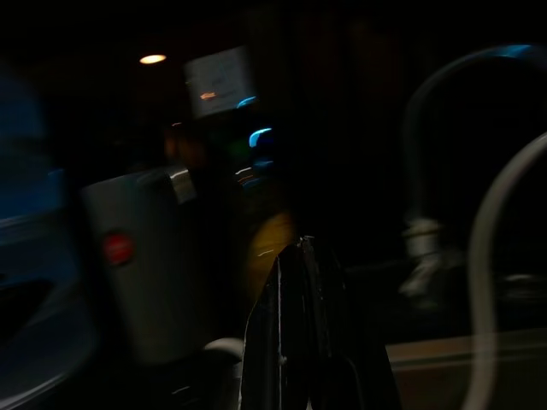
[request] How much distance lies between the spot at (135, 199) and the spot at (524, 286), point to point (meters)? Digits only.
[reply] 0.477
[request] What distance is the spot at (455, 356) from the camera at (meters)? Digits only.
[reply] 0.380
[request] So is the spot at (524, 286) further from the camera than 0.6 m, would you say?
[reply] No
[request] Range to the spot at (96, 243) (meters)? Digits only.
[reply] 0.434
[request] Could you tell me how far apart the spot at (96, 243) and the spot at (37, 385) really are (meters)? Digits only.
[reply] 0.180
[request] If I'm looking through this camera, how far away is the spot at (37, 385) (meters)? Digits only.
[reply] 0.411
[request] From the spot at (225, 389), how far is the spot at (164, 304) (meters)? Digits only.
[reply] 0.122
